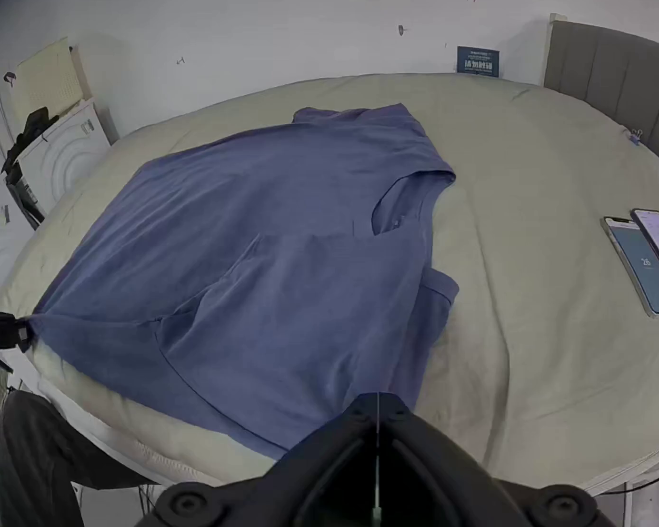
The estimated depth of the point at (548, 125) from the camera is 36.6 cm.
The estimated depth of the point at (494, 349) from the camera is 15.8 cm.
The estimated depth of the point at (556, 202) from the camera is 23.6 cm.
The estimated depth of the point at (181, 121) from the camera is 89.7 cm.
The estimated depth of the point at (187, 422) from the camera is 16.4 cm.
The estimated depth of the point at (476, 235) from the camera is 22.8 cm.
